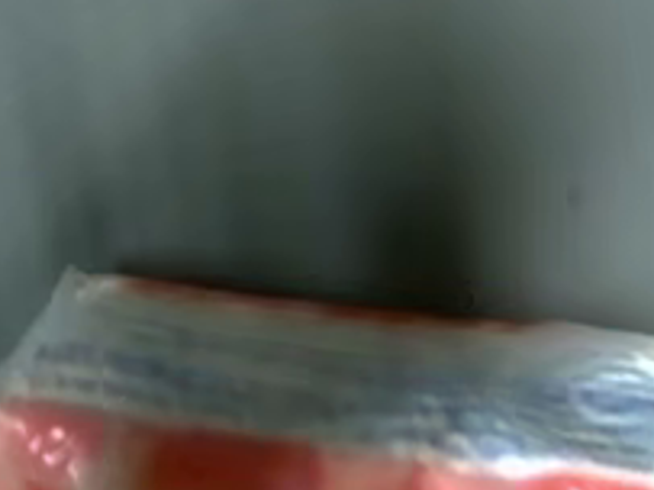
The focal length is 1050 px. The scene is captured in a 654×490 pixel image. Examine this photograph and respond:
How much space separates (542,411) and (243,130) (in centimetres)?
4.2

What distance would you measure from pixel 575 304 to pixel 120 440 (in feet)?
0.167

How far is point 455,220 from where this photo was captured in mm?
112

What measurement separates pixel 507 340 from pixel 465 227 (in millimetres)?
13

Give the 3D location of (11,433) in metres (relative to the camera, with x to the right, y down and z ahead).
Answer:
(-0.026, 0.016, 0.092)

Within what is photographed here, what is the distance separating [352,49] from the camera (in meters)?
0.107

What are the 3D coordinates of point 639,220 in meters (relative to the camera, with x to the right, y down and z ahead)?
(0.034, -0.003, 0.111)

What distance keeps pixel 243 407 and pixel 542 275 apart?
38mm

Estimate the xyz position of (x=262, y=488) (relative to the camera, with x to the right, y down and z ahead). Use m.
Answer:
(-0.005, 0.020, 0.090)

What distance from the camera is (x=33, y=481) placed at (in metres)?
0.092

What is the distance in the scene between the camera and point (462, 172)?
11.0cm

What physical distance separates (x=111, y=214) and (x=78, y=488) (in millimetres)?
32

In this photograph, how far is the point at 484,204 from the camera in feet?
0.364

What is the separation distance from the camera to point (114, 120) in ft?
0.363

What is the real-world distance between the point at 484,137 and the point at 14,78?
0.161 feet

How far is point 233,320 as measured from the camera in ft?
0.362

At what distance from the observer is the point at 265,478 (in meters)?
0.090

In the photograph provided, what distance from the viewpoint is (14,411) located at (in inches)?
3.63
